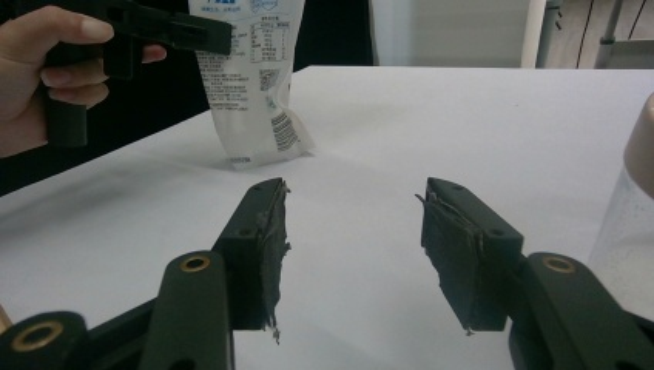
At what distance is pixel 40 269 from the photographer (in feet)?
0.696

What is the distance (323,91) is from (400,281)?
0.333 meters

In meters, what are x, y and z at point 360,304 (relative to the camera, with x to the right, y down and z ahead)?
(0.016, 0.057, 0.158)

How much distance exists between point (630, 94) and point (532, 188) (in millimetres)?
196

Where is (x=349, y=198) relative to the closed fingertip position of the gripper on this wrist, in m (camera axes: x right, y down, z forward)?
(0.007, 0.003, 0.120)

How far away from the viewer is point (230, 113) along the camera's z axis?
268 mm

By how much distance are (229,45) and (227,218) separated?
126 millimetres

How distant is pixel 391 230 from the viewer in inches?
7.81

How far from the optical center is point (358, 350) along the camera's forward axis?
0.139 m

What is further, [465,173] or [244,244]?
[465,173]

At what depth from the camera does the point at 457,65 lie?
161.5 cm

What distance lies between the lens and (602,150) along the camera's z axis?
238 millimetres

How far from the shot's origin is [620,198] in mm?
89

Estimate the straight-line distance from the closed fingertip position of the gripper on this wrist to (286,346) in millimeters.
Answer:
77

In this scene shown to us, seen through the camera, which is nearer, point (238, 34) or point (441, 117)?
point (238, 34)

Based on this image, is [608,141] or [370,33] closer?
[608,141]

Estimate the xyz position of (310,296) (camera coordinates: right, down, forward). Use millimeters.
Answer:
(-8, 56, 166)

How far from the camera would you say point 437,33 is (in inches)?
62.42

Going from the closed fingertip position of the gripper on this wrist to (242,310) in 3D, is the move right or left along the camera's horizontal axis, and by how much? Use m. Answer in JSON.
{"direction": "left", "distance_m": 0.027}

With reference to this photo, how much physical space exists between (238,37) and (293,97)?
193mm

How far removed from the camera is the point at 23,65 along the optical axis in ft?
0.684

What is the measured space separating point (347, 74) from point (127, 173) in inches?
12.87

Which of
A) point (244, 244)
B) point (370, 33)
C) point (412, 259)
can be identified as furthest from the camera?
point (370, 33)

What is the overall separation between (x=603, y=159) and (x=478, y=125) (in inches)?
3.78

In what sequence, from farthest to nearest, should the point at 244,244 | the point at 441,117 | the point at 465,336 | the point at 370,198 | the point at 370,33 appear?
the point at 370,33, the point at 441,117, the point at 370,198, the point at 465,336, the point at 244,244

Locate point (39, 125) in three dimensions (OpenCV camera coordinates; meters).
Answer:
(-0.208, -0.043, 0.241)

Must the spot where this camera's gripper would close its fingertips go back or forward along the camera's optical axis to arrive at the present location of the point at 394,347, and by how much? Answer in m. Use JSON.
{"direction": "forward", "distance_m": 0.026}
